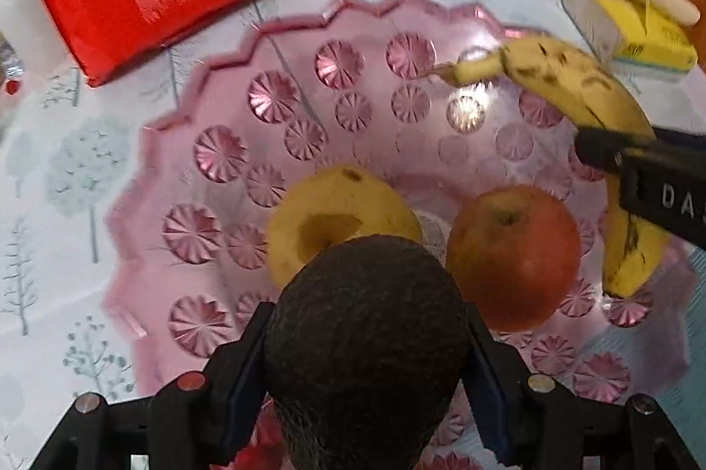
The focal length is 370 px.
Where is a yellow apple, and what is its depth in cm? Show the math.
Location: (326, 213)
Endpoints: (266, 240), (400, 196)
Size in the image = √((400 - 266)² + (240 - 196)²) = 141 px
True size ≈ 6.0 cm
Depth = focal length × true size / size in the image = 370 × 6.0 / 141 = 15.7 cm
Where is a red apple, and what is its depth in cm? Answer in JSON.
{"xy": [513, 255], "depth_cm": 14.3}
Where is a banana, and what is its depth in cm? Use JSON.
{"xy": [574, 93], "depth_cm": 14.7}
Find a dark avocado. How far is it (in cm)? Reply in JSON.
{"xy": [363, 364], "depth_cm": 7.6}
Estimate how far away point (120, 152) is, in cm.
22.5
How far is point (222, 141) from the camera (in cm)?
17.5
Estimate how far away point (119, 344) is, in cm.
17.4
